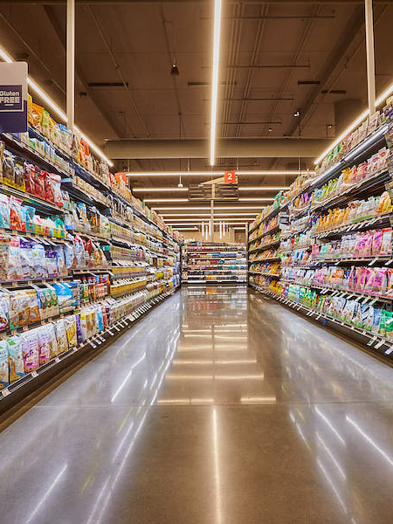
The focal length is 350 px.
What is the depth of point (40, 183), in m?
3.09
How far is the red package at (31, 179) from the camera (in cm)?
291.6
